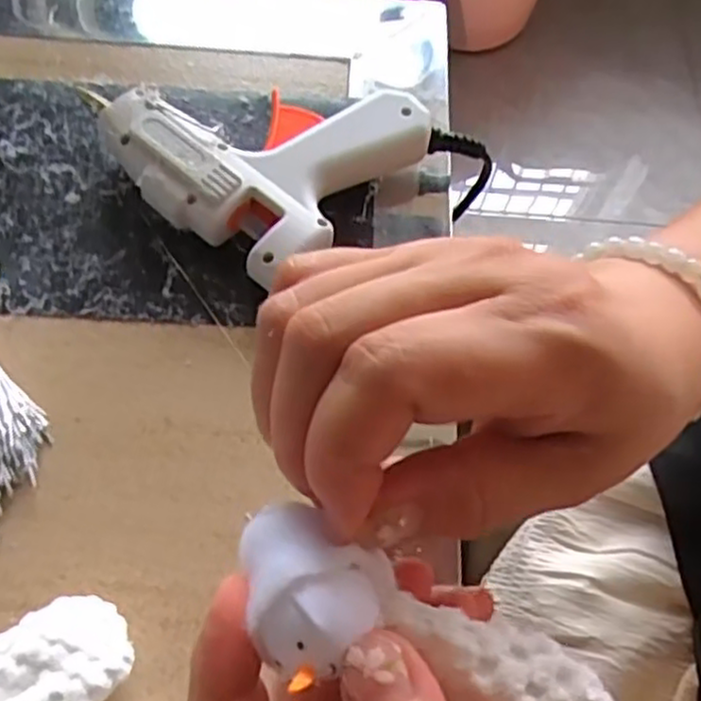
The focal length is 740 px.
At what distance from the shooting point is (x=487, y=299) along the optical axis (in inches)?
6.06

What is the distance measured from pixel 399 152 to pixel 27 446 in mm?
198

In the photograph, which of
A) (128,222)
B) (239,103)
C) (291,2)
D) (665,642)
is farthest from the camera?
(291,2)

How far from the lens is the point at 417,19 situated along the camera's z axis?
0.405 m

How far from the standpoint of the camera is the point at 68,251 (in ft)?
1.020

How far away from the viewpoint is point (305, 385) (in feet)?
0.503

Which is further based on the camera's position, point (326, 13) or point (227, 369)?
point (326, 13)

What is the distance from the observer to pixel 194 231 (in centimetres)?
31.3

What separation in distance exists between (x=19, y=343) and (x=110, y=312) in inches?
1.49

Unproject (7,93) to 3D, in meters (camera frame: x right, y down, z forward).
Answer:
(-0.167, -0.125, 0.351)

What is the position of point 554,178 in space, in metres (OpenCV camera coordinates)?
(0.601, -0.510, 2.226)

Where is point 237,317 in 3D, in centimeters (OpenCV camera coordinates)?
(-4.7, -1.3, 30.3)

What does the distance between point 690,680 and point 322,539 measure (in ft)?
0.627

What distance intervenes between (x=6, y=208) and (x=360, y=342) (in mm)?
239

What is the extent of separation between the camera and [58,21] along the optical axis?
38.4 cm

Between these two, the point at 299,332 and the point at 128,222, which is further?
the point at 128,222

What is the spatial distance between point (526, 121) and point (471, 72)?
13.9 centimetres

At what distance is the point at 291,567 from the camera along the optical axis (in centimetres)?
14.5

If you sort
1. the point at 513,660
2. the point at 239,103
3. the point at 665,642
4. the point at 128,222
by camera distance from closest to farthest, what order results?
1. the point at 513,660
2. the point at 665,642
3. the point at 128,222
4. the point at 239,103

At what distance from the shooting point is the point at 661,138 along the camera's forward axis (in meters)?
1.346

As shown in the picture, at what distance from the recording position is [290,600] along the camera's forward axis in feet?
0.467

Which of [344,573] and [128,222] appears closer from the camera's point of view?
[344,573]

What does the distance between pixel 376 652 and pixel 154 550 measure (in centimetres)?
14.0
